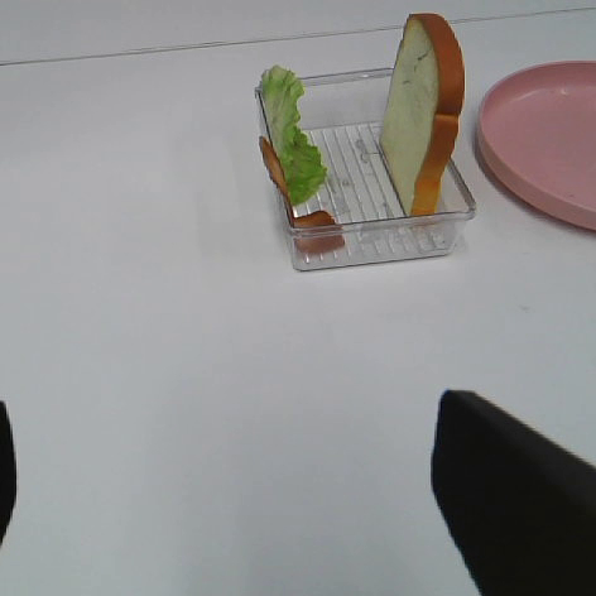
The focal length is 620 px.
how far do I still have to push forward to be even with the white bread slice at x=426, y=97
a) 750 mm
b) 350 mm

b) 350 mm

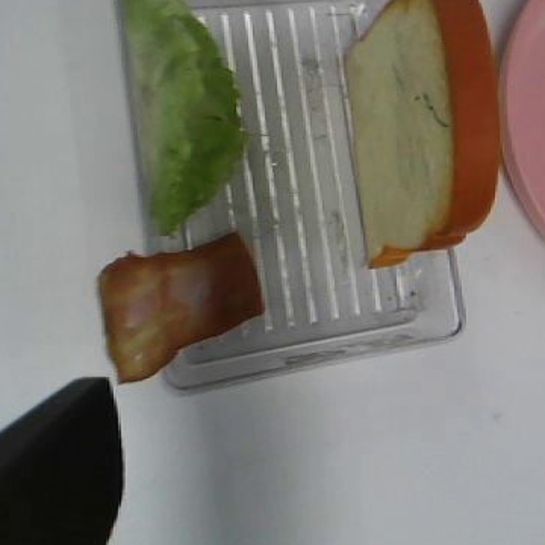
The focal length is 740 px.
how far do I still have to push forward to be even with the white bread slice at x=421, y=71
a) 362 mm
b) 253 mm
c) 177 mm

c) 177 mm

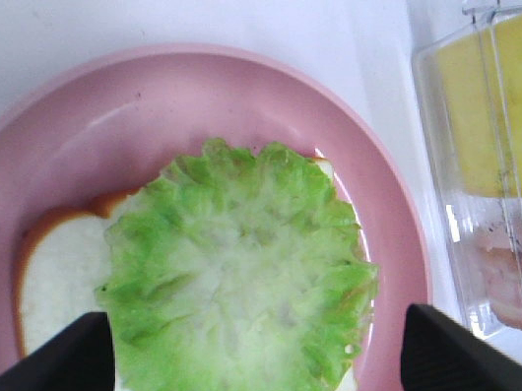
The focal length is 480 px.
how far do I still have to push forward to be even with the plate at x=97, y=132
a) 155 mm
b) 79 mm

b) 79 mm

